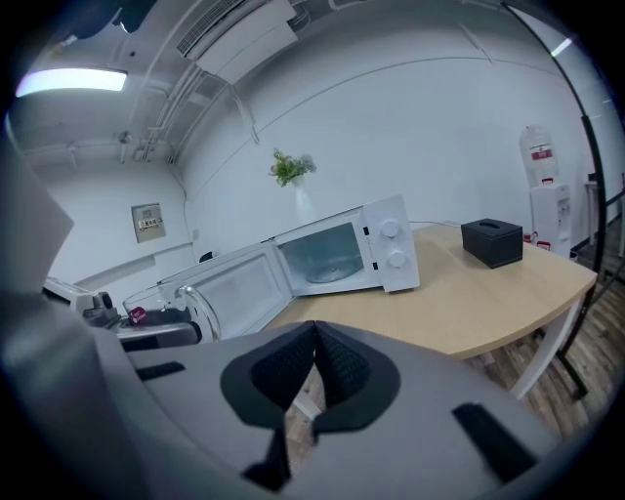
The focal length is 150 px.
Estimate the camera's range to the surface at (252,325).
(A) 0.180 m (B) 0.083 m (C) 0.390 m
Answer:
C
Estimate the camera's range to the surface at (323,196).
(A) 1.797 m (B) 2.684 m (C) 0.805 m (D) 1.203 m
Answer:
D
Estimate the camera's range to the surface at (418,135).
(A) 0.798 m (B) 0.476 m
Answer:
A
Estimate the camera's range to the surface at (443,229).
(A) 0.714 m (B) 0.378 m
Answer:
A
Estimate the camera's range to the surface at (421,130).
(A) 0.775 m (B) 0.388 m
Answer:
A
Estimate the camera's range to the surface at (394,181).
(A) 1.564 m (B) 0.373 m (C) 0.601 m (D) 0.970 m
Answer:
D
